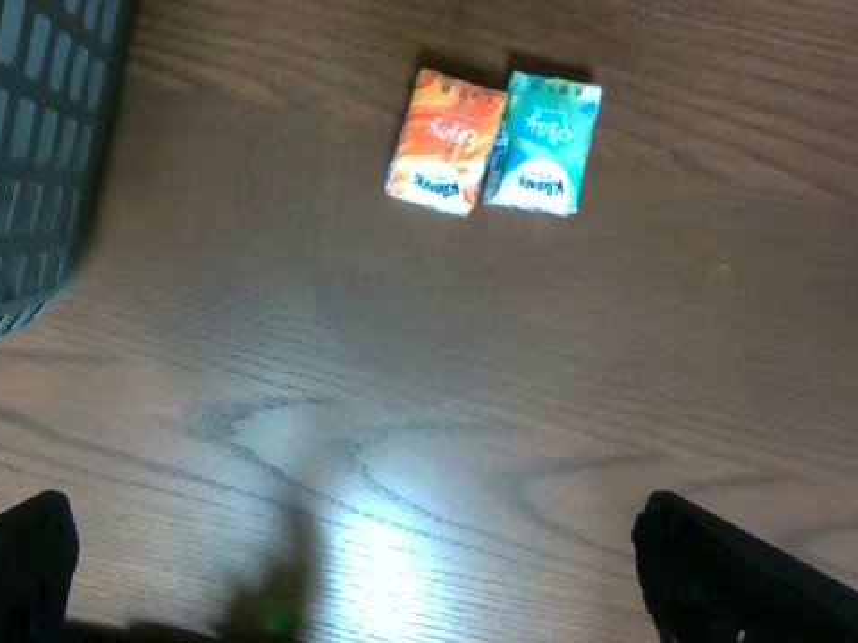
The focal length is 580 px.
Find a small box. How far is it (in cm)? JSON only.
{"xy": [537, 168], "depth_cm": 32.7}
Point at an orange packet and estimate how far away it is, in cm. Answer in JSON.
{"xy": [449, 131], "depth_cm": 33.1}
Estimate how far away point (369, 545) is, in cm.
39.9
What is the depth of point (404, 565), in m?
0.400
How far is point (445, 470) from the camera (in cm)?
39.0
